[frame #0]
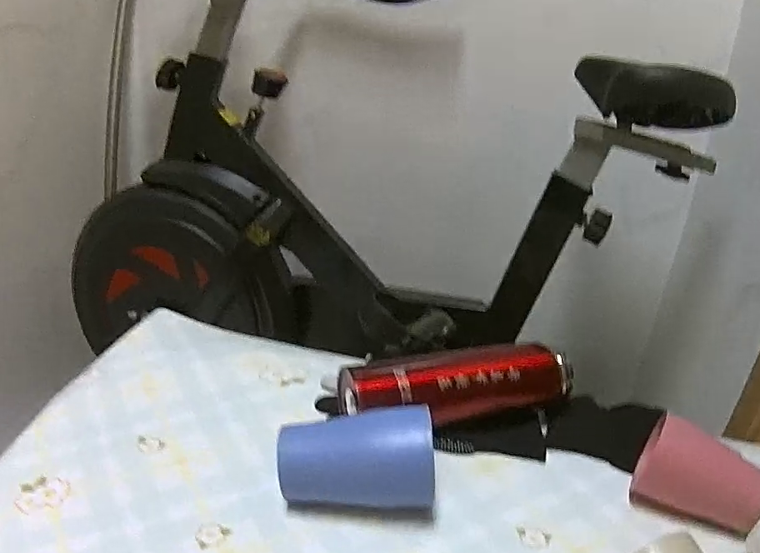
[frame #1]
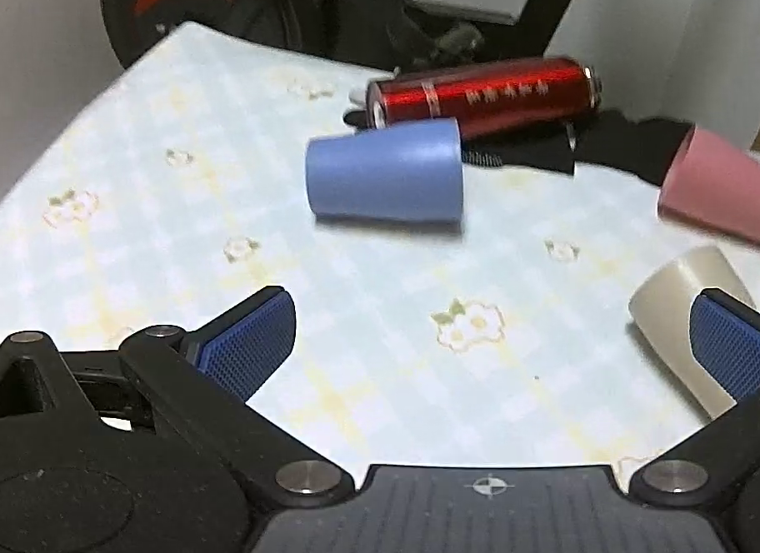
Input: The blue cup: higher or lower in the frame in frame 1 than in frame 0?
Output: Higher
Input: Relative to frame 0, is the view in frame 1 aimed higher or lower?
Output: Lower
